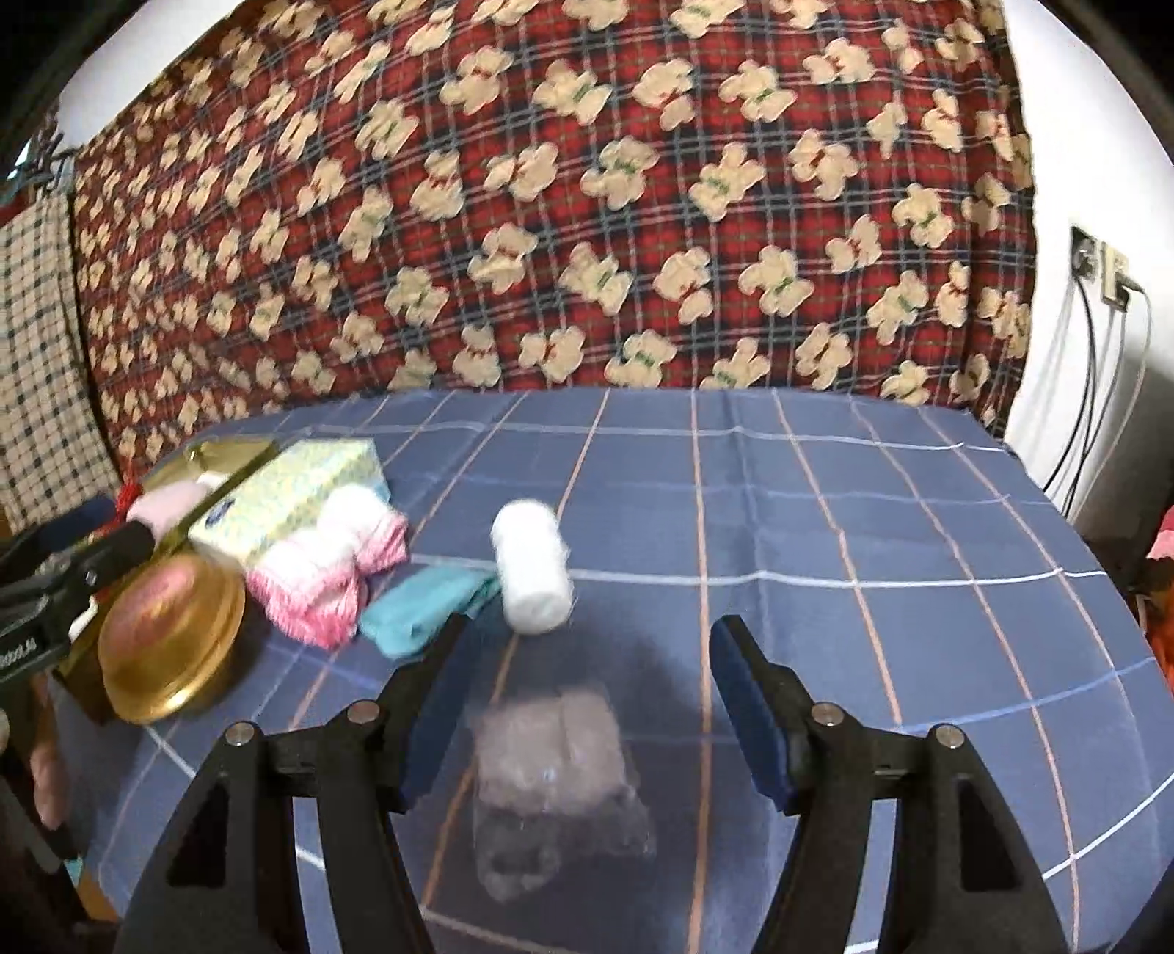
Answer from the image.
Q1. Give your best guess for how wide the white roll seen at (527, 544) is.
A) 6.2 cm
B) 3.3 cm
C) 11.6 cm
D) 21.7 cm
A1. B

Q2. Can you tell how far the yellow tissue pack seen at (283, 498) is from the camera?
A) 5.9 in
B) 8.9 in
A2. B

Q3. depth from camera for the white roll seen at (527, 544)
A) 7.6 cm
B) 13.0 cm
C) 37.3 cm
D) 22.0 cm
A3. D

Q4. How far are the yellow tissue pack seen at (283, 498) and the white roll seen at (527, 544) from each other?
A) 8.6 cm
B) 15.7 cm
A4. B

